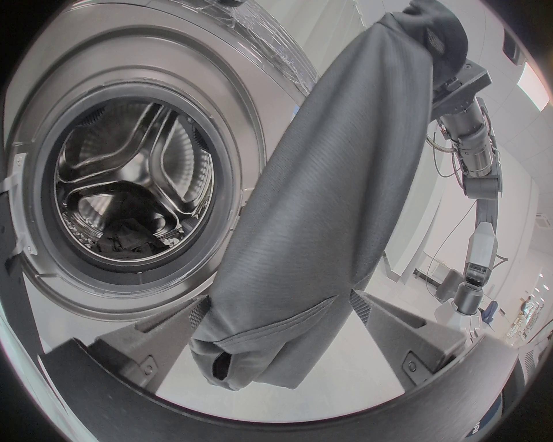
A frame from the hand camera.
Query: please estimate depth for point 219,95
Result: 6.5 in.
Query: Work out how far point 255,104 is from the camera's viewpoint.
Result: 8.1 in.
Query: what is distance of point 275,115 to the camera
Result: 9.5 in.
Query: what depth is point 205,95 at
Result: 6.1 in.
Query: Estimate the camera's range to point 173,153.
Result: 15.3 in.
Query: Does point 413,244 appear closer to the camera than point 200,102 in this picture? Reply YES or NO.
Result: NO.
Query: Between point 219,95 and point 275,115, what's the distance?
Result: 4.4 in.
